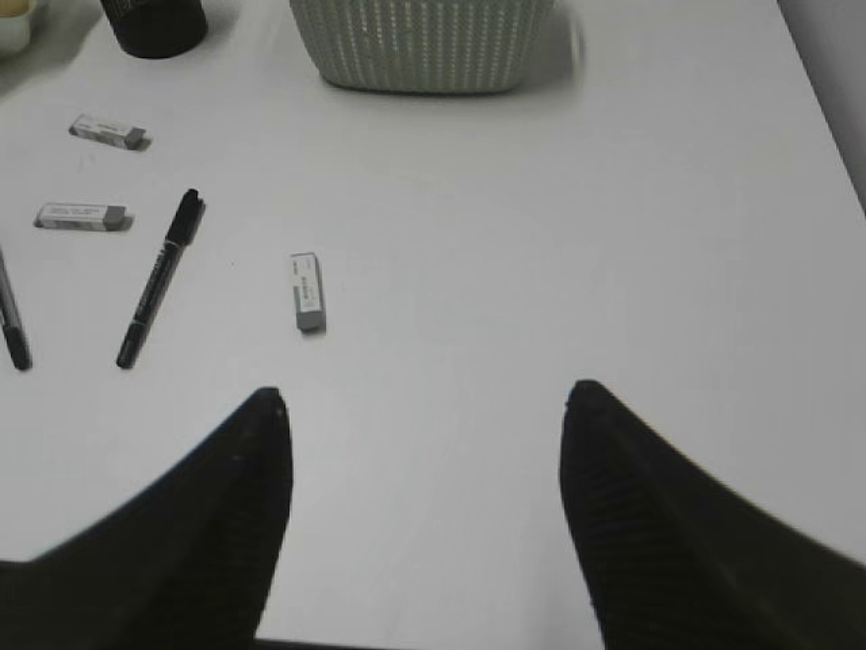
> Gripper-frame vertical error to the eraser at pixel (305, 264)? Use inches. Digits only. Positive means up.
-3.2
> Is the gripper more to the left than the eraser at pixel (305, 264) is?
no
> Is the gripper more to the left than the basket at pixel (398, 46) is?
no
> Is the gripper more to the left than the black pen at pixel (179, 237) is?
no
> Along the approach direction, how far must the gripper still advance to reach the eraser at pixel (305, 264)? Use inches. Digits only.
11.7
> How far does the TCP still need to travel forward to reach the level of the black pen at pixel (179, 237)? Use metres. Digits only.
0.322
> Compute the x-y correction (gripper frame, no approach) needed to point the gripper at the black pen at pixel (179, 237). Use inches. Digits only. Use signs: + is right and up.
[-6.2, -2.8]
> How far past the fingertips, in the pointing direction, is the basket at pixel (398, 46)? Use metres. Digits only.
0.424
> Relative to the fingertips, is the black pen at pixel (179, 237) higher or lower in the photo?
higher
